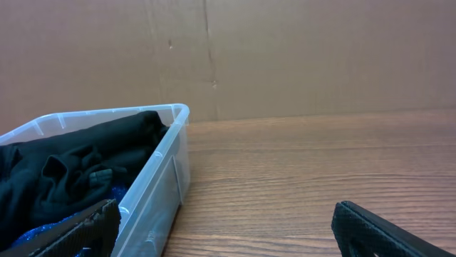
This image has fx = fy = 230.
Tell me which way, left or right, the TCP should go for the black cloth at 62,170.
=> Left
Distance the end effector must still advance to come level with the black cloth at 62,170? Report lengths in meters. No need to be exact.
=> Roughly 0.10 meters
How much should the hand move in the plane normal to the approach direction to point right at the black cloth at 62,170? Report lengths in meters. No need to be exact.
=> 0.15 meters to the left, 0.05 meters down
